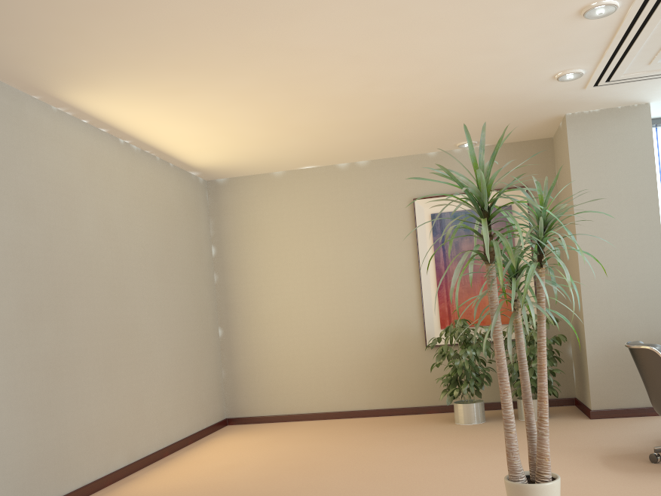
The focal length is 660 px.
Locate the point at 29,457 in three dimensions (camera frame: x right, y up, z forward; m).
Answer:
(-2.06, -1.43, 4.48)

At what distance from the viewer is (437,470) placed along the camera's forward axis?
4879 millimetres

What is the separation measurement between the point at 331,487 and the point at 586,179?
3989 millimetres

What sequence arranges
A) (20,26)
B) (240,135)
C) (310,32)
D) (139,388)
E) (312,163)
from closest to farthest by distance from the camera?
(20,26) → (310,32) → (139,388) → (240,135) → (312,163)

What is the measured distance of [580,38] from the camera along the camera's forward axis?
4.82 meters

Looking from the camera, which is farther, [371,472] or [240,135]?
[240,135]

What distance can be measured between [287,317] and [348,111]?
2944 mm

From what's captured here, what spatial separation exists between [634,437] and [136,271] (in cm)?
468

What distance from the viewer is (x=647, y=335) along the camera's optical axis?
6366 mm

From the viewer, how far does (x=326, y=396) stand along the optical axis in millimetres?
7869

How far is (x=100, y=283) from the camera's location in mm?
5672

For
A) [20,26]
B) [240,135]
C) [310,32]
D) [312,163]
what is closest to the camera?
[20,26]

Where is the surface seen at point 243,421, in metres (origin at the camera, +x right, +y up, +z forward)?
(-1.07, -2.13, 8.03)

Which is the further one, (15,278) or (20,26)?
(15,278)

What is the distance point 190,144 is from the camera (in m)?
6.71

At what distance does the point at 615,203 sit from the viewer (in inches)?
257

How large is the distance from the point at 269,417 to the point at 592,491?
4.66m

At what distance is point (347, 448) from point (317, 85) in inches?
126

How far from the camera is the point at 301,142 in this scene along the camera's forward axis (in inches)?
275

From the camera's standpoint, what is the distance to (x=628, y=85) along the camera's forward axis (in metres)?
5.97

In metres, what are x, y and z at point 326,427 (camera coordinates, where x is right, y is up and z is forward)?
(-0.04, -2.00, 7.26)

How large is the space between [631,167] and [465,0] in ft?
10.9

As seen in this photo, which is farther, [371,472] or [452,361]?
[452,361]
